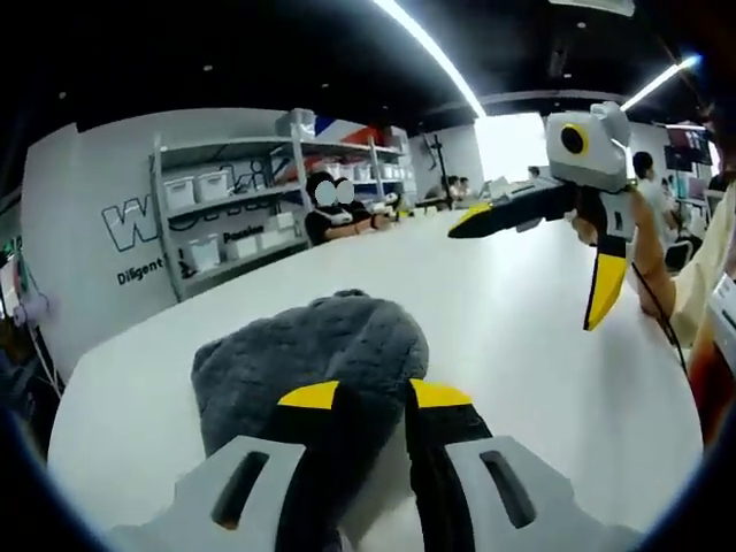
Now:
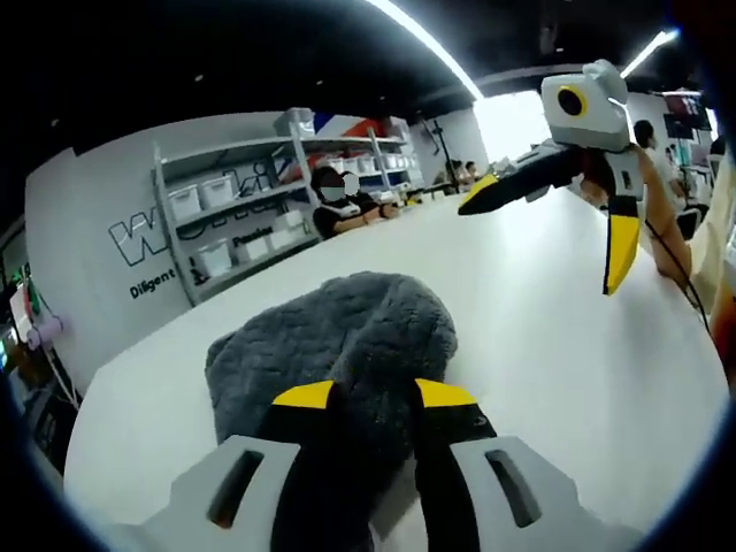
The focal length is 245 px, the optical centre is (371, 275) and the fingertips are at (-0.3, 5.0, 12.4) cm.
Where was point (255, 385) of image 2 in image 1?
[242, 398]
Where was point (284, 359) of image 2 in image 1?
[270, 375]
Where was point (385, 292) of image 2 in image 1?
[369, 317]
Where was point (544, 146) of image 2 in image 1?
[541, 179]
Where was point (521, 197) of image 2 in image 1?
[512, 226]
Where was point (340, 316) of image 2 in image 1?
[327, 338]
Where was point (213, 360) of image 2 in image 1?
[200, 365]
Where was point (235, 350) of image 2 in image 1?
[222, 359]
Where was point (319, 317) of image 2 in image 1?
[306, 337]
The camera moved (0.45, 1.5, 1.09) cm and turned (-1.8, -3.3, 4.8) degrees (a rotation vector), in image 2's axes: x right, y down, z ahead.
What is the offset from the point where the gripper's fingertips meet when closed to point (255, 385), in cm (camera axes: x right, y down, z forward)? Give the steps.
Match in image 1: (242, 398)
Lens distortion: too large to triangulate
Depth: about 16.7 cm
Right of the camera: about -9.4 cm
Down from the camera: about 8.9 cm
From the fingertips = (right, down, depth) - fingertips = (-9.4, 8.9, 16.7) - (-0.3, 5.0, 12.4) = (-9.1, 3.9, 4.3) cm
Is that point where the fingertips would close? no
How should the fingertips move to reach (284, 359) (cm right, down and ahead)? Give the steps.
Match in image 1: (270, 375)
Lens distortion: too large to triangulate
Depth: about 18.1 cm
Right of the camera: about -7.1 cm
Down from the camera: about 6.7 cm
From the fingertips = (right, down, depth) - fingertips = (-7.1, 6.7, 18.1) - (-0.3, 5.0, 12.4) = (-6.8, 1.7, 5.7) cm
Is that point where the fingertips would close? no
